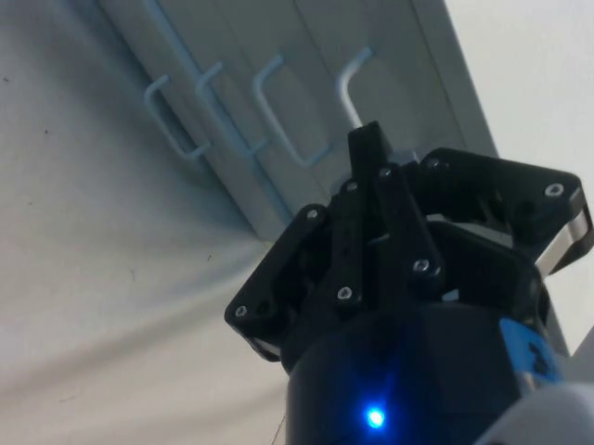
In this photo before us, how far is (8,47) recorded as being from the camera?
43.3 centimetres

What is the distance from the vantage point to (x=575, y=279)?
0.33 metres

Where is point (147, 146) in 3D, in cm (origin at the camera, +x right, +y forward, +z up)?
(-13.6, 50.8, 7.7)

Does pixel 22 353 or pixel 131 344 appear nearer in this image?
pixel 22 353

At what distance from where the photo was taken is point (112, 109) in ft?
1.59

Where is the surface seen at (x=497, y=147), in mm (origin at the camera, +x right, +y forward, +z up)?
(90, 257, 38)

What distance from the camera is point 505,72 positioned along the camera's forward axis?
0.25 meters

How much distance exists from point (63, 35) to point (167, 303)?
251 millimetres

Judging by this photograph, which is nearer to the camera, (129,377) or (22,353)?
(22,353)

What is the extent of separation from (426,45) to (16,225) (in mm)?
362

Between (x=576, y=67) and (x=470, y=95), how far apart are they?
8.2 centimetres

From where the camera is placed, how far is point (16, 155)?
1.474ft

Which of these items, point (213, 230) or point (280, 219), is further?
point (213, 230)

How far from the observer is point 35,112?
0.45 m

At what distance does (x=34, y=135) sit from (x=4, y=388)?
0.21 metres

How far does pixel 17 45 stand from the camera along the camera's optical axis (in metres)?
0.44

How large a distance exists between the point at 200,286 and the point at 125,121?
0.17m

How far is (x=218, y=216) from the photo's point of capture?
563 mm

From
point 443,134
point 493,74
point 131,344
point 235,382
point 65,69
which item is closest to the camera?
point 493,74

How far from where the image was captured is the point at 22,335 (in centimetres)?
47.4

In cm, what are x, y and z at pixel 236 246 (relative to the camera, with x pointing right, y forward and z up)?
(-6.5, 58.1, -1.4)

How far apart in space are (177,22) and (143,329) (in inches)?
11.15

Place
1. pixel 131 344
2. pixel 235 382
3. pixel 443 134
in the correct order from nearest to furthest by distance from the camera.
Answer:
pixel 443 134
pixel 131 344
pixel 235 382
